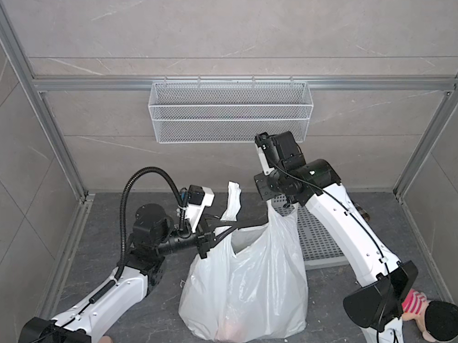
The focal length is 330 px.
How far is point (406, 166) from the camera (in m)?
1.184
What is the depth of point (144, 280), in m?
0.603
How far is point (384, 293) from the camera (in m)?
0.525
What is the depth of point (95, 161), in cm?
115.9
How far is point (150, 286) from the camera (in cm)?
64.0
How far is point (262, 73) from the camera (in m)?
0.931
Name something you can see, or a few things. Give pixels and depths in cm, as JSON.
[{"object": "white plastic bag", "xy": [249, 284], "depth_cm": 82.0}]
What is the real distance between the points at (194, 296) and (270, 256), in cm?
21.2
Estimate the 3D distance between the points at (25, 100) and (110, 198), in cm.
40.9
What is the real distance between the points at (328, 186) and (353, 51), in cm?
50.5
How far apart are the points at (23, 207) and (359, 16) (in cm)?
100.2
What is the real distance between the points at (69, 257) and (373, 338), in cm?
91.0
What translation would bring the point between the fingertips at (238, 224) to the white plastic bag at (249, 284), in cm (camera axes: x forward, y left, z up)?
8.0, -2.9, -14.8
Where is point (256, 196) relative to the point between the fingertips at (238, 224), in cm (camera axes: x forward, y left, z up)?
5.0, -4.4, 6.5
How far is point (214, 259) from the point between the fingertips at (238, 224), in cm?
9.9
